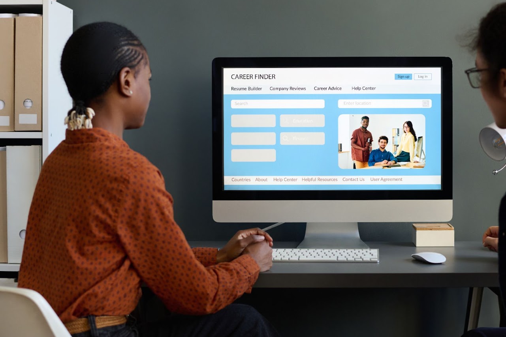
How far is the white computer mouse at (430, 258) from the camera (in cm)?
155.8
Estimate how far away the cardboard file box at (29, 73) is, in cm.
178.2
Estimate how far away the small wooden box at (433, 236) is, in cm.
180.7
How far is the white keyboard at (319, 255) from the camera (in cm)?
159.0
